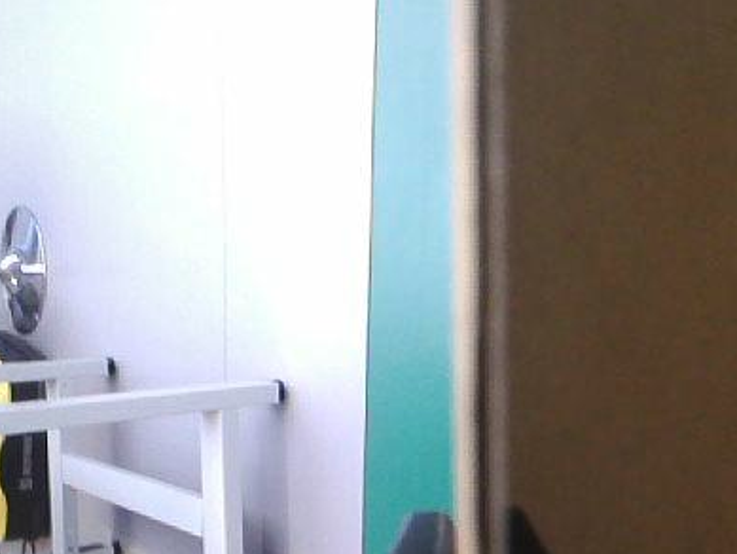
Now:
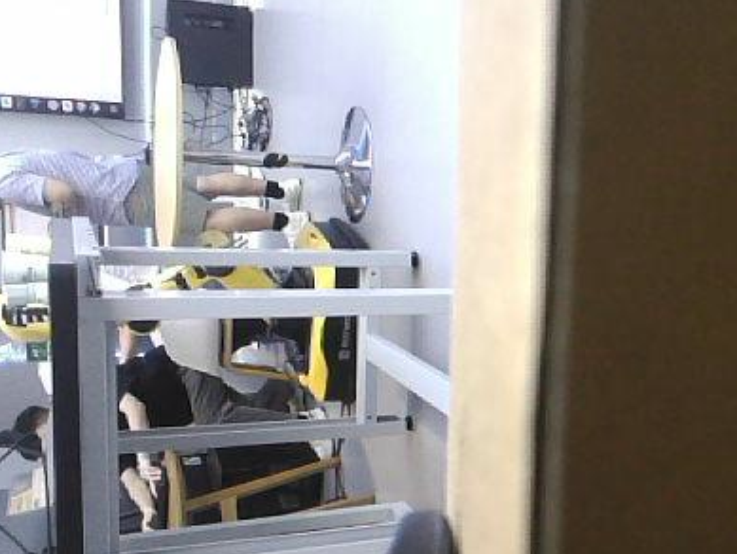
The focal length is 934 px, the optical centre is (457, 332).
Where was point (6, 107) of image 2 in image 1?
out of view
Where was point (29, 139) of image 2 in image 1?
out of view
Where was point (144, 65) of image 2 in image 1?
out of view
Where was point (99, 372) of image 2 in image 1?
out of view
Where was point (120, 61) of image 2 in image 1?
out of view
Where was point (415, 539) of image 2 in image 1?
on the gripper
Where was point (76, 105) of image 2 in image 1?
out of view
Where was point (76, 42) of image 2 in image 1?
out of view
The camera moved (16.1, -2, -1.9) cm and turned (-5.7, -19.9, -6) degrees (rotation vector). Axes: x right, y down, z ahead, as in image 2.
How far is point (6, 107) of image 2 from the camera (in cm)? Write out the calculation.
In image 1: out of view, so can't triangulate
Depth ≈ 489.6 cm
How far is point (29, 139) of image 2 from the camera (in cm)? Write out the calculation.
In image 1: out of view, so can't triangulate
Depth ≈ 492.7 cm
